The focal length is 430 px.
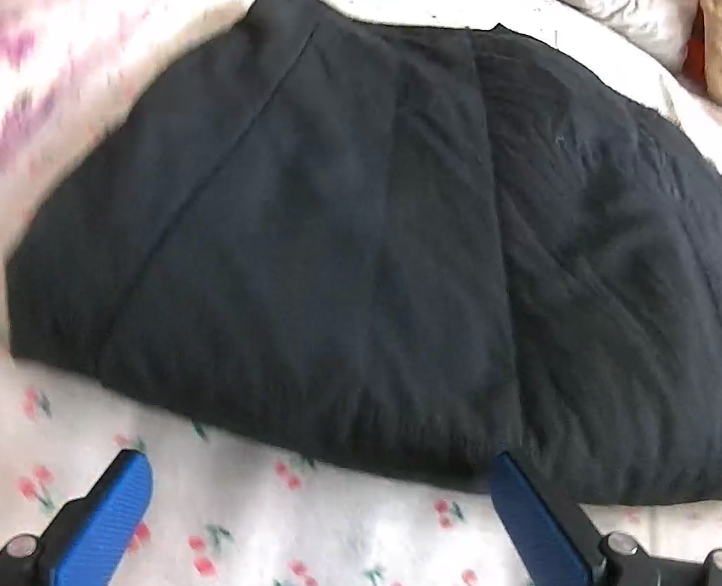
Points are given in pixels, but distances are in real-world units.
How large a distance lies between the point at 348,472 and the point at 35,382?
0.403 feet

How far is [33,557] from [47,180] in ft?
0.655

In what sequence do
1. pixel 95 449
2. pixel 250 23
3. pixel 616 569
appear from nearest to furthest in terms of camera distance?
pixel 616 569 → pixel 95 449 → pixel 250 23

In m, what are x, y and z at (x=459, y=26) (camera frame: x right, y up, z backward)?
(0.106, 0.277, -0.375)

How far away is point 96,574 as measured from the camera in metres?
0.063

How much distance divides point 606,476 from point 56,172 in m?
0.302

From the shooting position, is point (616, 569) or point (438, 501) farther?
point (438, 501)

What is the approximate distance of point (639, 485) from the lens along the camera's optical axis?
0.147 m

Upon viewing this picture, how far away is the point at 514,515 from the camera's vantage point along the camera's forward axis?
94 mm

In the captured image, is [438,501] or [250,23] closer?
[438,501]

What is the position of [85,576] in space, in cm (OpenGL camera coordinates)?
(-5.4, -5.5, -5.8)

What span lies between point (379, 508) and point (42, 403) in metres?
0.129

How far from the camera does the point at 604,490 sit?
144 mm

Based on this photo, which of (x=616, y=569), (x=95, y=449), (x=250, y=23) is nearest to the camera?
(x=616, y=569)

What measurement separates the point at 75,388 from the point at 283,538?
3.65 inches

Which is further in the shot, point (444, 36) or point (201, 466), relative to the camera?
point (444, 36)

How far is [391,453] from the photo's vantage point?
0.135 m

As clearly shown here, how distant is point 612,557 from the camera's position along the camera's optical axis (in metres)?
0.062

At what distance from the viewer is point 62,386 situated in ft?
0.419

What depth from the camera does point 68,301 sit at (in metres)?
0.120

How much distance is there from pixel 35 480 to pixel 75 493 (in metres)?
0.018

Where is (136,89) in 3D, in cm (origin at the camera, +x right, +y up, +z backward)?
(-14.3, 14.0, -23.3)

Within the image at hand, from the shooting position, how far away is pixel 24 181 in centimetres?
17.6
